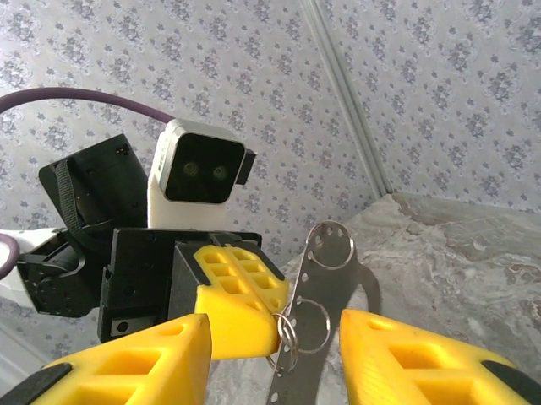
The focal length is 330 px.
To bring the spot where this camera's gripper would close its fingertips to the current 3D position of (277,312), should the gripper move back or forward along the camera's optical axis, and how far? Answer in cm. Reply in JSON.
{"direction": "forward", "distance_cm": 5.0}

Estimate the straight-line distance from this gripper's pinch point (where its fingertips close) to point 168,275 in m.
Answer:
0.112

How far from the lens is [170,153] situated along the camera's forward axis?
0.571 ft

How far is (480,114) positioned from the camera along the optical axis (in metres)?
0.597

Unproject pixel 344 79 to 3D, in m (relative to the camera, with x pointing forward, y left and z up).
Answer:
(0.847, -0.187, 0.318)

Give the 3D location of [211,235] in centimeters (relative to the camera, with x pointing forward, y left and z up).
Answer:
(19.4, 3.5, -1.9)

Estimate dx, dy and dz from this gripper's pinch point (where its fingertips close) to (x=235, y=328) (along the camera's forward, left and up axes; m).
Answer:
(0.046, 0.016, -0.018)

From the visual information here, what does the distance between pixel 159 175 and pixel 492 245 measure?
58.2cm

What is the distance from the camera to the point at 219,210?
209mm

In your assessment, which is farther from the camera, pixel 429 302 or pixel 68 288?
pixel 429 302

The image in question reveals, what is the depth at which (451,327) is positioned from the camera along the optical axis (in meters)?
0.453

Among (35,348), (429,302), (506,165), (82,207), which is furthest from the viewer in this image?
(35,348)

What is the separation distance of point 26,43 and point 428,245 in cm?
84.3

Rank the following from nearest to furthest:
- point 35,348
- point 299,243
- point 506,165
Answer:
point 506,165, point 35,348, point 299,243

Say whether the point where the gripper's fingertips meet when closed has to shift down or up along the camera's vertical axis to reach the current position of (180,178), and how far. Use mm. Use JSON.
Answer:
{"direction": "up", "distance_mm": 49}

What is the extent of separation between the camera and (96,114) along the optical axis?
66.1cm

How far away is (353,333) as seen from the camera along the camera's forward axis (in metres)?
0.079

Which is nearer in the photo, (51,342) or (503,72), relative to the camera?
(503,72)

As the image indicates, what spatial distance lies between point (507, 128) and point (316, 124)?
1.375 ft

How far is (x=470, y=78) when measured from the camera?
0.578 m

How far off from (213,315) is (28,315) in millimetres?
722

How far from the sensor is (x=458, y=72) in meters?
0.592

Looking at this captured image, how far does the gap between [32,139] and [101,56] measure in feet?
0.687

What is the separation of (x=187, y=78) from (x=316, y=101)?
32.7cm

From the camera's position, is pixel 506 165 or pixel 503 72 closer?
pixel 503 72

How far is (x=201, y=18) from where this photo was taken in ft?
2.343

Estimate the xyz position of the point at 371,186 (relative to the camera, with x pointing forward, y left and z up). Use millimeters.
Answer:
(953, -288, 46)
